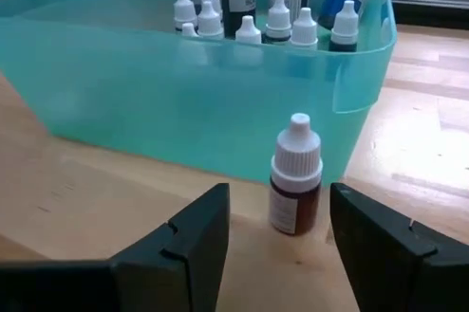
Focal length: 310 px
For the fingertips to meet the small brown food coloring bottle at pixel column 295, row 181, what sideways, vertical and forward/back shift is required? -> 3 millimeters to the right; 7 millimeters up; 5 millimeters back
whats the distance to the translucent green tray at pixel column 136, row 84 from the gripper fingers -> About 79 millimeters
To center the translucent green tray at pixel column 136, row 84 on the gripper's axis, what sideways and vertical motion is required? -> 62 millimeters to the left; 32 millimeters up
